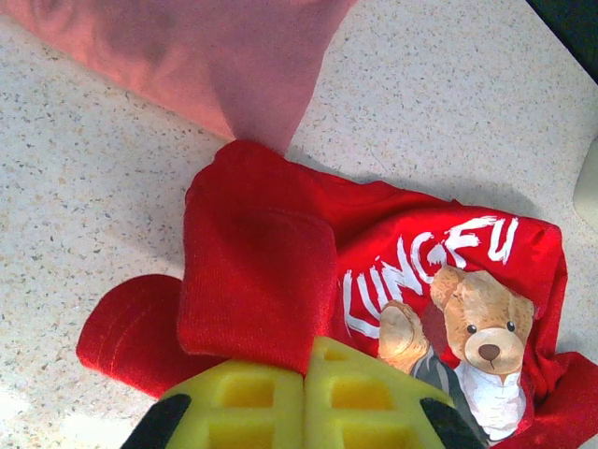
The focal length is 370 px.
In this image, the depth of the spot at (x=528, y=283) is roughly 39 cm.
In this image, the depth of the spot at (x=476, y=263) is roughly 36 cm.
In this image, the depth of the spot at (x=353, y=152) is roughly 34 cm.
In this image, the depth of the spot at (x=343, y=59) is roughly 33 cm.
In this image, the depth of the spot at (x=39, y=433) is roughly 24 cm.
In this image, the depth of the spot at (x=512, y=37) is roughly 42 cm.
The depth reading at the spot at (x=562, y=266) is 42 cm.
